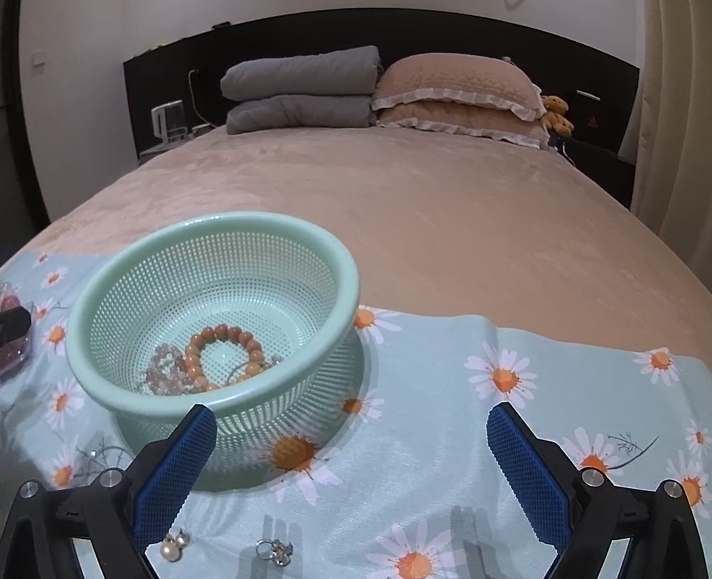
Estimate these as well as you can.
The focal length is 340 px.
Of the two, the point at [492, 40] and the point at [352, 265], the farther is the point at [492, 40].
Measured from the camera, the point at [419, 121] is 1.166 m away.
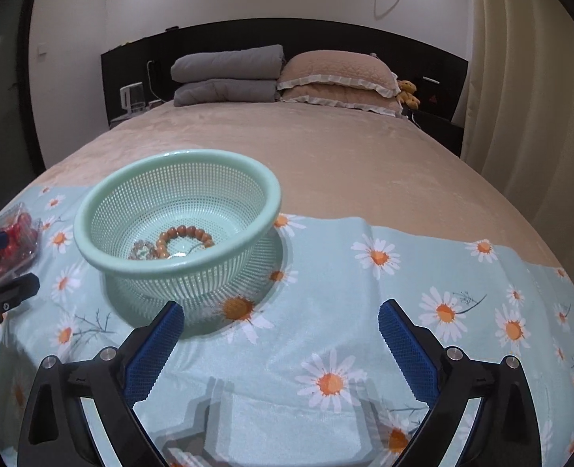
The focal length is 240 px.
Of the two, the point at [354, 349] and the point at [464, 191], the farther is the point at [464, 191].
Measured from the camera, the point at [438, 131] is 1.271 m away.
